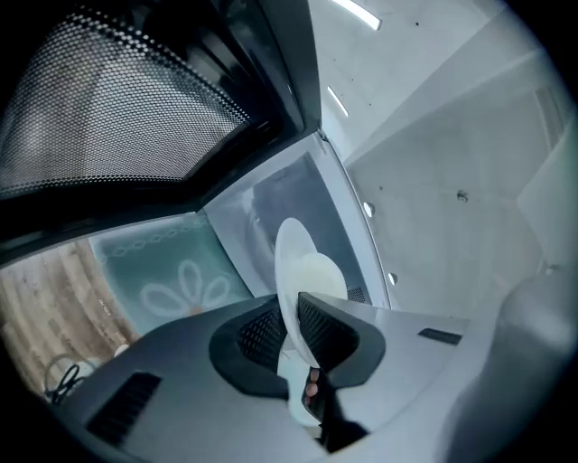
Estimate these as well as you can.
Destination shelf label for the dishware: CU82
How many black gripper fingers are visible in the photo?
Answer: There are two black gripper fingers visible.
How far does the surface at x=189, y=227 lie from the point of view of this shot in inches? A rough figure will do. Return JSON.
Answer: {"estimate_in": 8}
is the camera less than 10 inches away from the teal patterned cloth at x=172, y=277
Return JSON.
Answer: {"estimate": true}
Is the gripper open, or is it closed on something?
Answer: The gripper is closed on a thin white object.
I want to know how far the surface at x=177, y=302 is from the camera. Use inches. A rough figure will do. Return JSON.
Answer: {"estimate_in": 5}
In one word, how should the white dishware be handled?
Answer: Gently
How far is the surface at x=239, y=271 from me, looking through this camera in inches? A rough figure will do. Return JSON.
Answer: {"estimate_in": 10}
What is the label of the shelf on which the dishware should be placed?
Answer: The dishware should be placed on the shelf labelled CU82.
